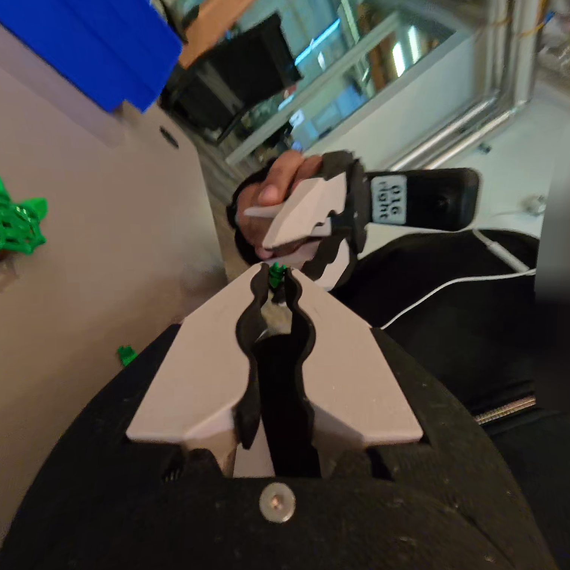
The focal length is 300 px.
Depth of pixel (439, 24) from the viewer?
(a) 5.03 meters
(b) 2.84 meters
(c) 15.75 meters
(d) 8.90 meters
b
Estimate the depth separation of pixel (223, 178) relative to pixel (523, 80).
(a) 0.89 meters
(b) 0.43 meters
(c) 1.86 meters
a
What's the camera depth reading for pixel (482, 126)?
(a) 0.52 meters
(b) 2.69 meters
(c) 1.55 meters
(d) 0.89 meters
b
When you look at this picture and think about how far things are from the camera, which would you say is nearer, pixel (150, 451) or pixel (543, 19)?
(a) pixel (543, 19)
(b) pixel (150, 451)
b
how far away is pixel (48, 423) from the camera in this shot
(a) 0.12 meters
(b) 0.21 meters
a
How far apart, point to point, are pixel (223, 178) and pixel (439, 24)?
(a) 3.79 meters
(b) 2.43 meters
b
